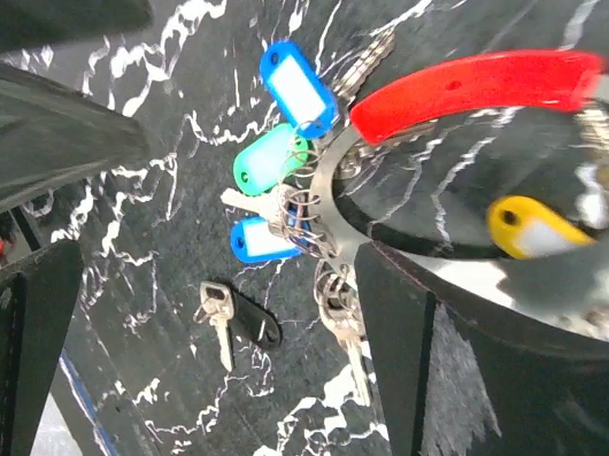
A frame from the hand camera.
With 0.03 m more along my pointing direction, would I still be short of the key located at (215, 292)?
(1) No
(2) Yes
(2) Yes
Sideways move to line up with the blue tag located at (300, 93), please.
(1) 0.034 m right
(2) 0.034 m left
(1) 0.034 m right
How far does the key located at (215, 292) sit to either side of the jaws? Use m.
0.006 m left
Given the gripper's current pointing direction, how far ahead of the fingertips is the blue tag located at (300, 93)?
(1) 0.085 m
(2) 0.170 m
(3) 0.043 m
(1) 0.085 m
